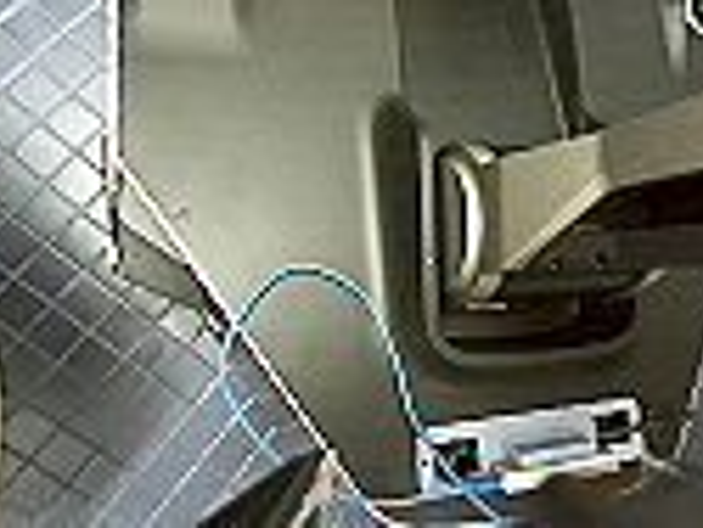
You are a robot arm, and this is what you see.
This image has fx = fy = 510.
The camera is separated from the point at [458, 42] by 51.3 centimeters.
The camera is separated from the point at [559, 53] by 51.5 centimeters.
The camera is separated from the point at [649, 351] by 44.5 centimeters.
The camera is separated from the point at [64, 165] by 63.3 centimeters.
The camera is separated from the point at [570, 317] by 45.2 centimeters.
The camera is separated from the point at [373, 351] by 40.0 centimeters.
The distance from the camera to the point at [643, 384] comes out to 44.2 centimeters.
A string stretched from the point at [458, 42] to the point at [373, 351] would measure 33.0 centimeters.
